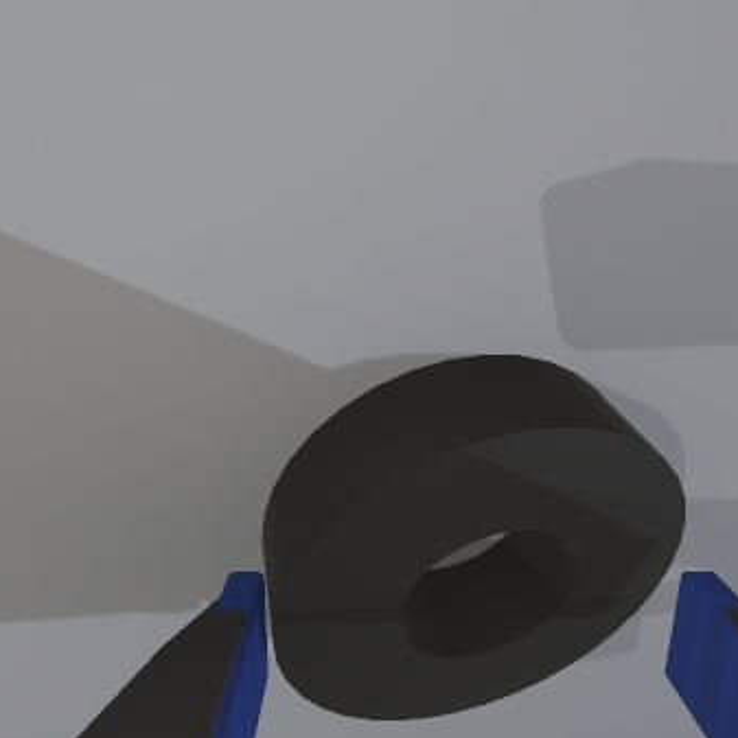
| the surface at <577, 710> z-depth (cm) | 17.4 |
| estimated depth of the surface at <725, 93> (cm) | 7.6 |
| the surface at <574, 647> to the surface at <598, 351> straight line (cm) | 5.9 |
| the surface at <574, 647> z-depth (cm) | 11.0 |
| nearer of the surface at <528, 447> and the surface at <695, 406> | surface at <528, 447> |
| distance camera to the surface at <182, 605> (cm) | 10.5 |
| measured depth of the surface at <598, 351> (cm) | 9.6 |
